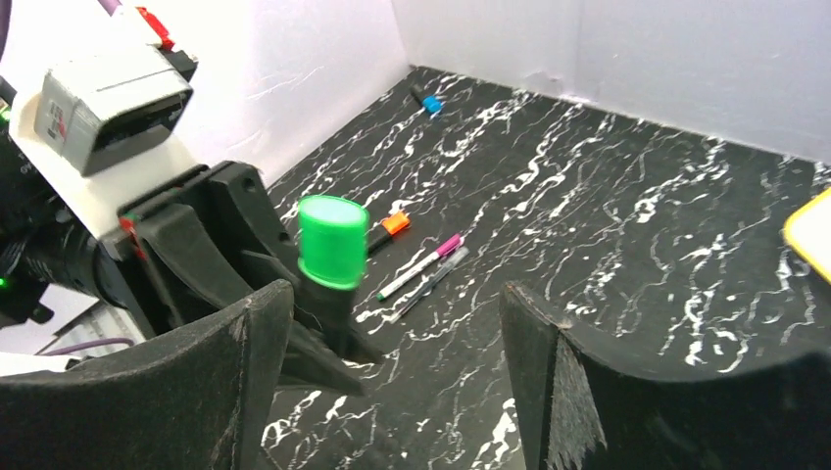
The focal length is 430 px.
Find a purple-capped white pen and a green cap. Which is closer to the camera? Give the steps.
Purple-capped white pen: pixel (454, 242), depth: about 58.8 cm
Green cap: pixel (333, 217), depth: about 15.5 cm
Comparison: 15.5 < 58.8
Answer: green cap
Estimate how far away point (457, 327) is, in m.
0.51
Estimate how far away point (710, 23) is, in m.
0.53
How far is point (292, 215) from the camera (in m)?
0.71
